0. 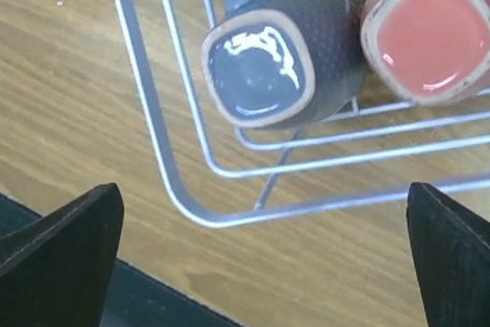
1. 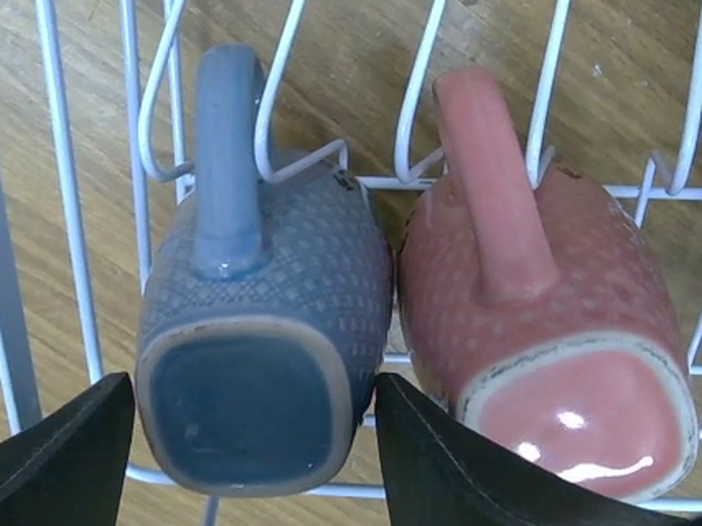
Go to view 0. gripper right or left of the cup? Left
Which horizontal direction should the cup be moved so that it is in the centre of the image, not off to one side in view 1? Left
